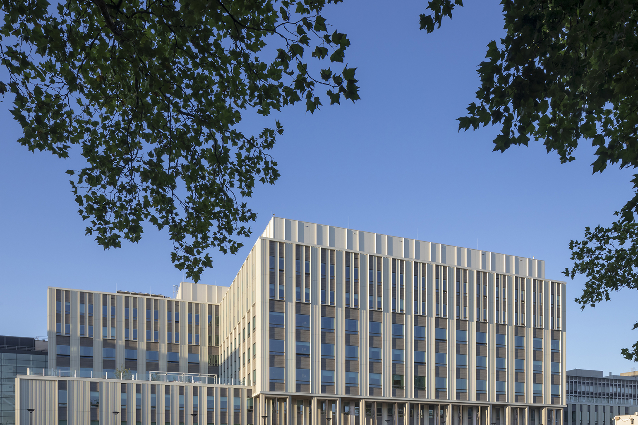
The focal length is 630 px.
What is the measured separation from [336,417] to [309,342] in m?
7.86

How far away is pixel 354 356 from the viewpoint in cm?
6411

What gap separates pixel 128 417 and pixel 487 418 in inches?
1480

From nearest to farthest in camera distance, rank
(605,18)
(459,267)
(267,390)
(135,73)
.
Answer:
(605,18), (135,73), (267,390), (459,267)

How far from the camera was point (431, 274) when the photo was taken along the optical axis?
6950 centimetres

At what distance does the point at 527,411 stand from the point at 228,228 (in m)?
64.7

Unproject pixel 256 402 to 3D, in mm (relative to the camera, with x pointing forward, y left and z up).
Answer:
(63176, 6196, -19015)

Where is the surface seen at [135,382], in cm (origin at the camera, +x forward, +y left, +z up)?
(6198, 1770, -1653)

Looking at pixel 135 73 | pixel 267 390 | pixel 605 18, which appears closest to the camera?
pixel 605 18

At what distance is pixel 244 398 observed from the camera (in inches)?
2542

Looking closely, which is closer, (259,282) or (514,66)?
(514,66)

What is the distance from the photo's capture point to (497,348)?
7053 cm

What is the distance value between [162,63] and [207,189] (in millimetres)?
3662

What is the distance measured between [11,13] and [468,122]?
704 cm

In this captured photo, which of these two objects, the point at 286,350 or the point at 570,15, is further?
the point at 286,350

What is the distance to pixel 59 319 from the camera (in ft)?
263

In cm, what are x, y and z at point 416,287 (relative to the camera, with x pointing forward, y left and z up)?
(6850, -1072, -823)

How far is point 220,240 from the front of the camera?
15026mm

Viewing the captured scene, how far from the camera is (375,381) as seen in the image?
211 feet

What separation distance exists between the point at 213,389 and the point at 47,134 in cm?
5496

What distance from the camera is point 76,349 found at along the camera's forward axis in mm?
80301

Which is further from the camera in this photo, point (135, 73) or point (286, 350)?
point (286, 350)

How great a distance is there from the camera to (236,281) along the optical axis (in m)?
75.0
